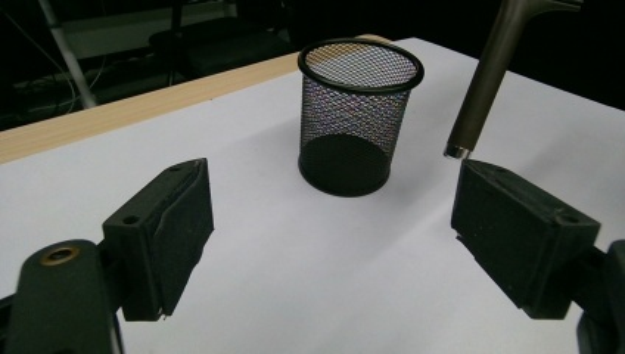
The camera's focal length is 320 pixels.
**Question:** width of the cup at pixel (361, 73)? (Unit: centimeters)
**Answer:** 8 cm.

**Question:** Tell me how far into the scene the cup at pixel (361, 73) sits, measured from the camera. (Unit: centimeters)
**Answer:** 27 cm.

